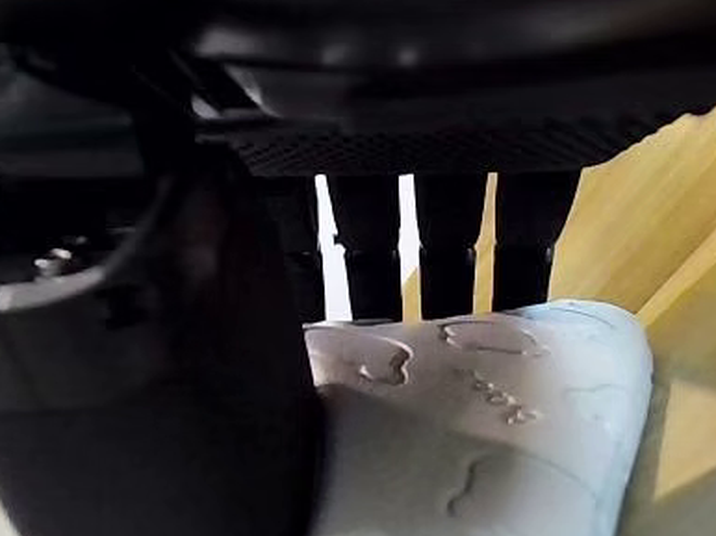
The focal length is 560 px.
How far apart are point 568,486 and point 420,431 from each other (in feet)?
0.067

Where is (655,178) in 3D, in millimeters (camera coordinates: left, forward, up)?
(-71, 132, 21)

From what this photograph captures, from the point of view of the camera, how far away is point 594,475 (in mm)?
70

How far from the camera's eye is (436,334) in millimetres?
95

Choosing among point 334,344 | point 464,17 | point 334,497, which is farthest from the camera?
point 334,344

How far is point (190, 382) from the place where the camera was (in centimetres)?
5.3

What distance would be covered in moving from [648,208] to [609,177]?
0.034m

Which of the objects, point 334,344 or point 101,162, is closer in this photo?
point 101,162

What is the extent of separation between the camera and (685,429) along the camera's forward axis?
58 mm

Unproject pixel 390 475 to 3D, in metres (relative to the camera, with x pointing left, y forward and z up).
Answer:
(-0.004, 0.070, -0.027)

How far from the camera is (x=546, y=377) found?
0.062 meters

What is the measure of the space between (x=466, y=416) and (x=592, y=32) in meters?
0.050

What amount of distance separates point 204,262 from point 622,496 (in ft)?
0.193

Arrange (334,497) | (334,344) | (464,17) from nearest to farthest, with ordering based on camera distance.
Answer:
(464,17), (334,497), (334,344)

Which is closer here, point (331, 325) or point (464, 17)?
point (464, 17)

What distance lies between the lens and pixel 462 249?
121 mm

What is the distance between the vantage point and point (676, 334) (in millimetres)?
67

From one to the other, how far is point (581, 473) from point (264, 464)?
4.1 cm

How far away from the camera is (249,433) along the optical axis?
2.33 inches

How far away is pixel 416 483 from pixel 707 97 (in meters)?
0.053

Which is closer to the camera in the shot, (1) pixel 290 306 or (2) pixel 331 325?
(1) pixel 290 306

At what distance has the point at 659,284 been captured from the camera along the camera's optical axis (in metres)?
0.095

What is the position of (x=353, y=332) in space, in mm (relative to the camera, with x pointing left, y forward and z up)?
(1, 98, -12)
